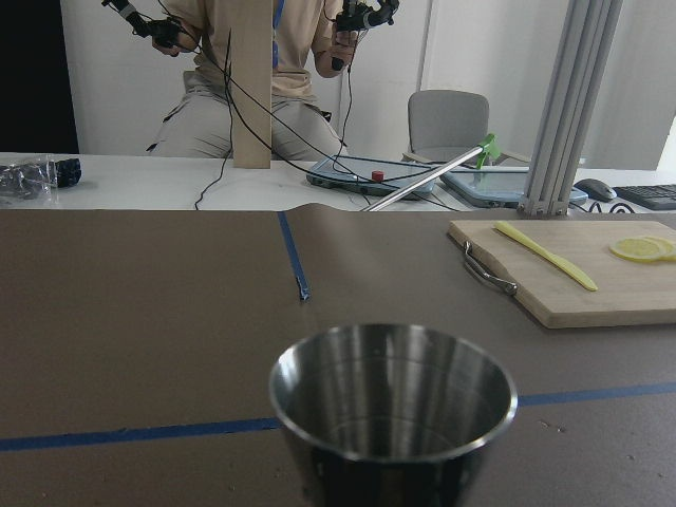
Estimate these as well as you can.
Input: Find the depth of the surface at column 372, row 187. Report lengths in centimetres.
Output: approximately 110.4 cm
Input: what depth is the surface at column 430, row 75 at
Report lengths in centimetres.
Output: approximately 260.3 cm
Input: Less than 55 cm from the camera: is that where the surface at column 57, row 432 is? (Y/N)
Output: Y
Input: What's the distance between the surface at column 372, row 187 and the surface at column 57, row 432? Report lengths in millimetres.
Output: approximately 885 mm
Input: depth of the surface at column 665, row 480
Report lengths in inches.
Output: approximately 11.7 in
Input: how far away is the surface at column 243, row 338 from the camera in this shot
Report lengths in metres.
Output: approximately 0.399 m
